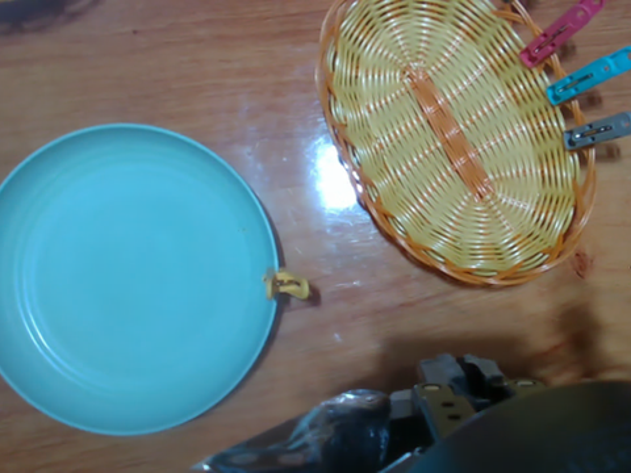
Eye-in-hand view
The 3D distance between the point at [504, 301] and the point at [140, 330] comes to 24.9 centimetres.
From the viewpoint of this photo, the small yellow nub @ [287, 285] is 36.9 centimetres away.
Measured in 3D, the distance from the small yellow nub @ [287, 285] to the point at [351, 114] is 11.8 centimetres.
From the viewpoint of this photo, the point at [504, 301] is 39.9 centimetres away.
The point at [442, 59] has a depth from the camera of 39.7 centimetres.
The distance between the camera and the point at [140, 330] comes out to 41.4 centimetres.
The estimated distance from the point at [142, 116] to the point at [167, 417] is 20.4 centimetres.
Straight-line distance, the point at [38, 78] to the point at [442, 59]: 27.8 centimetres.
